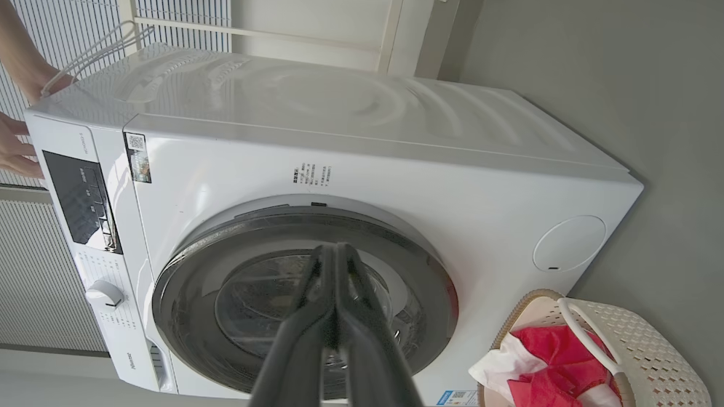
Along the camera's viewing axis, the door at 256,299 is 599mm out.
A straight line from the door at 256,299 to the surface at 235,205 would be 206mm long.
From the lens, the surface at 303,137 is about 479mm away.
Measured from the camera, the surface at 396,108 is 622mm away.
